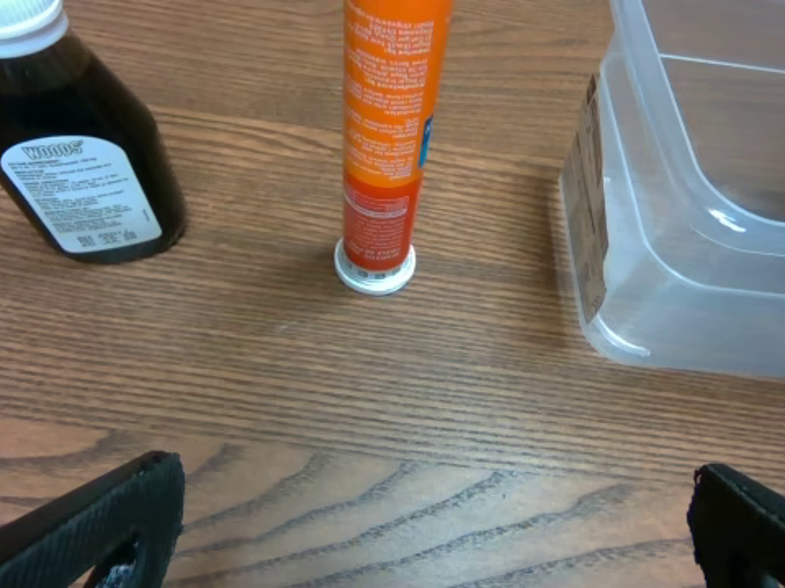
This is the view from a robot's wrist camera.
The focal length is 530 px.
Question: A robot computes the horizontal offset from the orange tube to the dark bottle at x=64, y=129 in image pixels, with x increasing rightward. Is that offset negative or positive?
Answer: negative

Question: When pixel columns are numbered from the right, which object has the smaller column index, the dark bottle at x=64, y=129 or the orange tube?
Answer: the orange tube

